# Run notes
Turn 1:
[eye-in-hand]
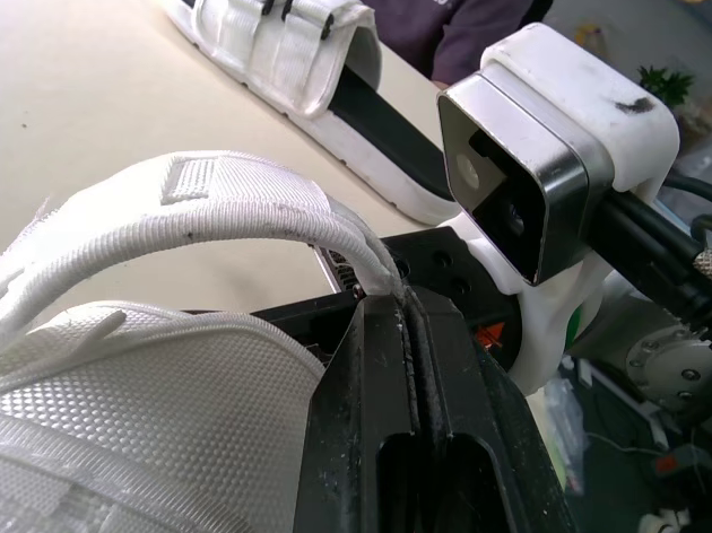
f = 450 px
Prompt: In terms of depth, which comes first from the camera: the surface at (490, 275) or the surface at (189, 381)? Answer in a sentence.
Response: The closer one is the surface at (189, 381).

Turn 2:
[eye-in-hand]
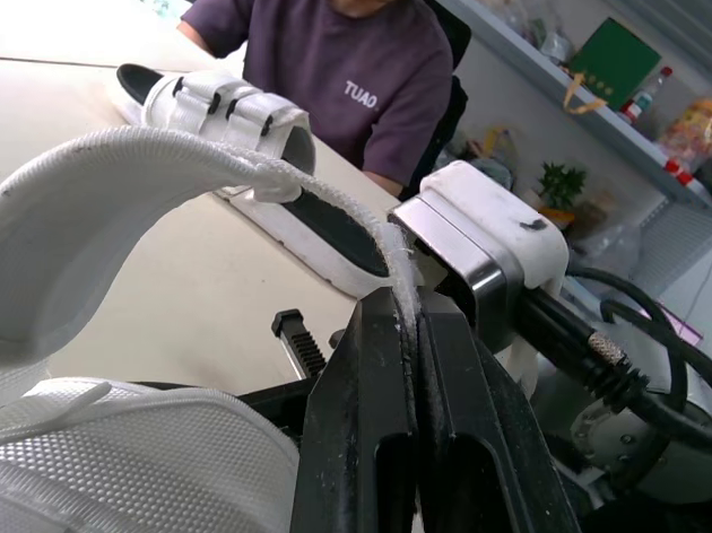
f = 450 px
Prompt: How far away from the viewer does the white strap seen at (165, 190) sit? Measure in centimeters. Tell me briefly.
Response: Estimated at 8.1 cm.

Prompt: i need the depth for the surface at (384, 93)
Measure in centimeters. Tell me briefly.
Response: Somewhere near 82.1 cm.

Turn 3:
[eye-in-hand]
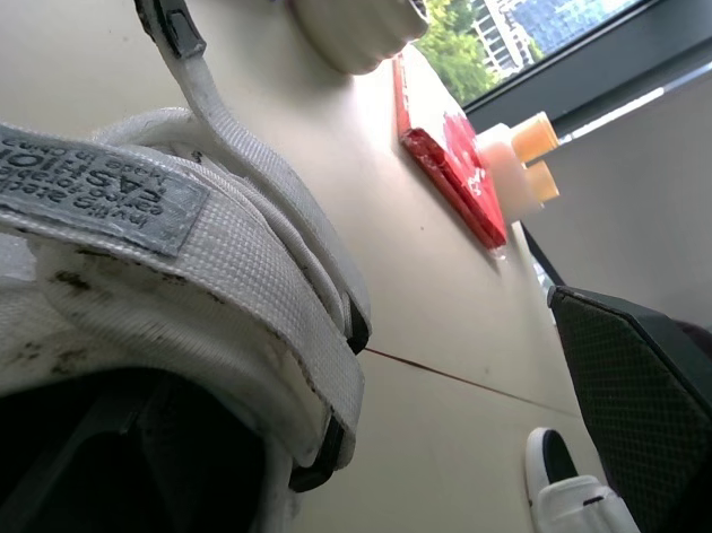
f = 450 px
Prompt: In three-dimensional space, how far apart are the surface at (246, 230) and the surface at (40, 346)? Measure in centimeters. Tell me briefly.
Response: Somewhere around 3.3 cm.

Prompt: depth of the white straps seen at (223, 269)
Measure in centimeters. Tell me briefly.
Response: Around 6.0 cm.

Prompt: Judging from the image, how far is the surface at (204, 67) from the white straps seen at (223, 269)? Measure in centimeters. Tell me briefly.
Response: Close to 5.3 cm.

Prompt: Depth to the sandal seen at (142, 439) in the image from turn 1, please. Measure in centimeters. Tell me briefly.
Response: About 7.5 cm.

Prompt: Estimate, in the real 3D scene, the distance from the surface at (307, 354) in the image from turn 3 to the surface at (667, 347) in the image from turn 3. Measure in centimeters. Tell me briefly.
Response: 5.4 cm or so.

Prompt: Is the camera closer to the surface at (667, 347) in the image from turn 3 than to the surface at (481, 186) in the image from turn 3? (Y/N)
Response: Y

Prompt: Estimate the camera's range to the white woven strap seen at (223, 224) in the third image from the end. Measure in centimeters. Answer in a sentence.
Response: I'd estimate 6.6 cm.

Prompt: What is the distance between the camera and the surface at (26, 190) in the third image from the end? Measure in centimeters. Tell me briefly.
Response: Maybe 17.3 cm.

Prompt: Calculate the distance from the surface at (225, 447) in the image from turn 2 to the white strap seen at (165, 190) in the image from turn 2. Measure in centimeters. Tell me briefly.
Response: Somewhere around 6.2 cm.

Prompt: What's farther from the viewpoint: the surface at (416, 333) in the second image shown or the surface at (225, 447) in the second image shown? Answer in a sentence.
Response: I'd go with the surface at (225, 447) in the second image shown.

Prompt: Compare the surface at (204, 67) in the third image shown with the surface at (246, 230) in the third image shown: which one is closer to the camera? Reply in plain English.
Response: The surface at (246, 230) in the third image shown, it seems.

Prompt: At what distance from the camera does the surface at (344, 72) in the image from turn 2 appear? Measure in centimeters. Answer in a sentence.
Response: I'd estimate 81.1 cm.

